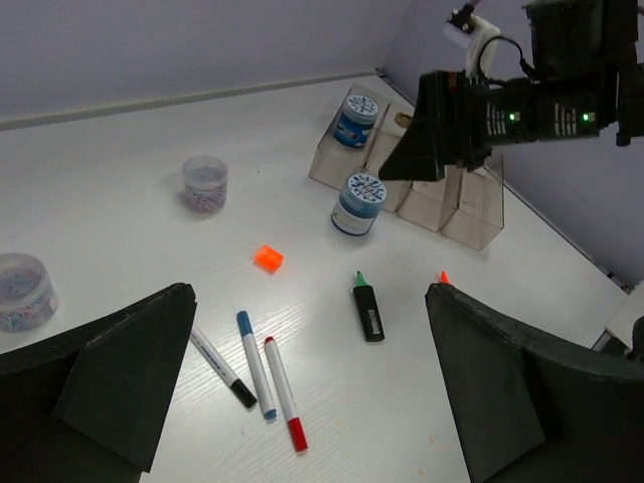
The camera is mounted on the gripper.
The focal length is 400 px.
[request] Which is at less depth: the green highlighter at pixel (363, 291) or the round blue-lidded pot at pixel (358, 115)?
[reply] The green highlighter, it seems.
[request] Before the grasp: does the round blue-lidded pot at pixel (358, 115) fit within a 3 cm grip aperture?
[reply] No.
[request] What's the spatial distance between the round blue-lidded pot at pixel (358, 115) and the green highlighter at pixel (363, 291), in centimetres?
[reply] Roughly 32.5 cm in a straight line.
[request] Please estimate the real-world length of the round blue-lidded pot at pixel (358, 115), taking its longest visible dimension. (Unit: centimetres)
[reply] Roughly 9.1 cm.
